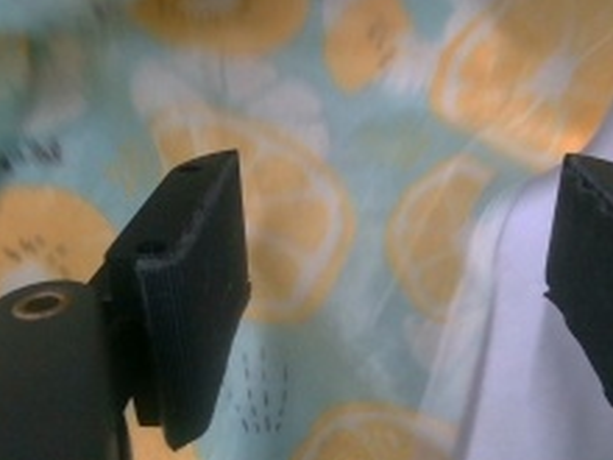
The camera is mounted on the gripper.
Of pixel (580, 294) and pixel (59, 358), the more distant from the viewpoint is pixel (580, 294).
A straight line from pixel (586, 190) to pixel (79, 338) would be 81 mm long.
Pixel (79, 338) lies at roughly 69 mm from the camera.
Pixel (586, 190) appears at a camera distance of 99 mm.
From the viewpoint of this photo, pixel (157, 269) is 76 mm away.
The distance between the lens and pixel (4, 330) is 70 mm.
